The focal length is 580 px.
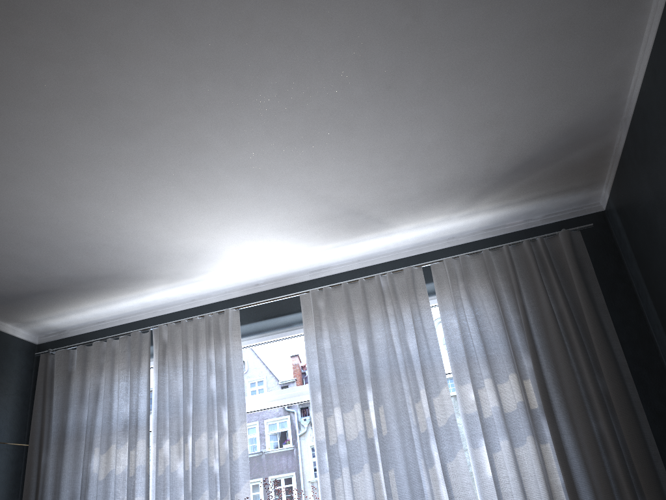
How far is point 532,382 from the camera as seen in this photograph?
3.26m

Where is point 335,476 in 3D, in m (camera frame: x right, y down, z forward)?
(0.01, 1.25, 3.30)

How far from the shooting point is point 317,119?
268 centimetres

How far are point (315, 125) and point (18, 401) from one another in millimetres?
3182

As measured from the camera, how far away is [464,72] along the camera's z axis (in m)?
2.53

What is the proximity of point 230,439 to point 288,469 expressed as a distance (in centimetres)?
51

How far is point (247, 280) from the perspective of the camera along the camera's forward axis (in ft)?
13.5

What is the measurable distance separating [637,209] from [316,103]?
186 centimetres

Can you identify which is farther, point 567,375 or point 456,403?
point 456,403

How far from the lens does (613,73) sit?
2656 millimetres

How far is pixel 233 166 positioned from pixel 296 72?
2.28ft

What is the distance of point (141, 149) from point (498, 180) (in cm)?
197

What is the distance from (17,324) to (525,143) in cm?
376

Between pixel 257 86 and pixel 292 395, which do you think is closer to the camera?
pixel 257 86

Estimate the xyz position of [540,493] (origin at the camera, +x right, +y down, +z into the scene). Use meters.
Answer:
(1.09, 1.23, 3.02)

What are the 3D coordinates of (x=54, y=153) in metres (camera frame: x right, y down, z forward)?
(-1.29, -0.49, 2.67)

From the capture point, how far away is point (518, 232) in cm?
383

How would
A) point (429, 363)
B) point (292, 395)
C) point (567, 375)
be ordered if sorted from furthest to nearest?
point (292, 395) → point (429, 363) → point (567, 375)

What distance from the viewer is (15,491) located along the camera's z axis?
403 centimetres

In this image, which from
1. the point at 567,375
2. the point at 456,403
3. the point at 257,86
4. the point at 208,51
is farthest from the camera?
the point at 456,403

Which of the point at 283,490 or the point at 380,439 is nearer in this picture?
the point at 380,439

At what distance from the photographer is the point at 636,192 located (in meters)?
3.08

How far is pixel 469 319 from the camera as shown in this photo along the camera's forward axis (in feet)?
11.5
